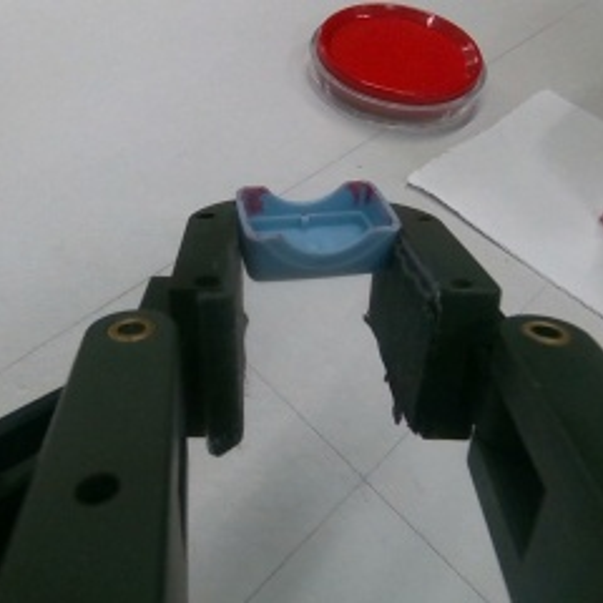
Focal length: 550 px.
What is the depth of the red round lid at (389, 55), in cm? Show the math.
True size ~ 7.7 cm
Edge pixels: (317, 55), (481, 55)
Size in pixels = 481 - 317 = 164 px
Distance = focal length * true size / size in pixels = 550 * 7.7 / 164 = 25.8 cm
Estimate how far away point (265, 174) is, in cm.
21.4
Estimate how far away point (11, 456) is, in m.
0.071
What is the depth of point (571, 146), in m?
0.239
